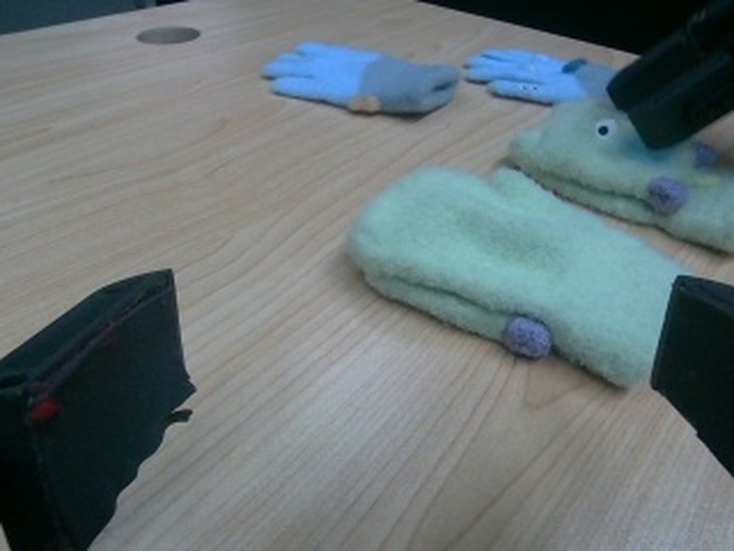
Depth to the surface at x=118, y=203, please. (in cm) 22.0 cm
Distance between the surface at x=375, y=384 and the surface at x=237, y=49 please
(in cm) 32.7 cm
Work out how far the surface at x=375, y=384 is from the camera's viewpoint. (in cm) 15.2 cm
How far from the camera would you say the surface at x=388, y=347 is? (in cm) 16.3 cm
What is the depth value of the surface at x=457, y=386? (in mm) 152 mm
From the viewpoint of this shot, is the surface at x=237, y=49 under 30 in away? yes
